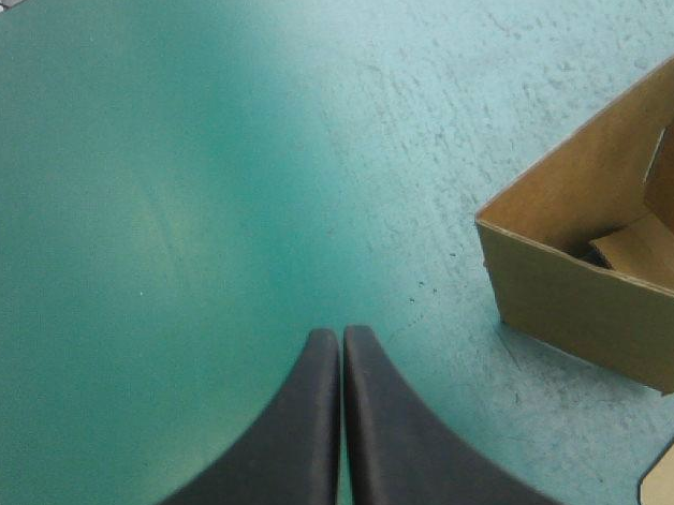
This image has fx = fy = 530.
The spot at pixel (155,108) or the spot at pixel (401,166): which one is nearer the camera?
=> The spot at pixel (401,166)
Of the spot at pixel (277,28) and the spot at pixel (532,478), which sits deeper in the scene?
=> The spot at pixel (277,28)
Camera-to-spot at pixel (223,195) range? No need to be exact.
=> 42 cm
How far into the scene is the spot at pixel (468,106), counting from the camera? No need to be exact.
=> 40 cm
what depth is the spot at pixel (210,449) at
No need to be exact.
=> 37 cm
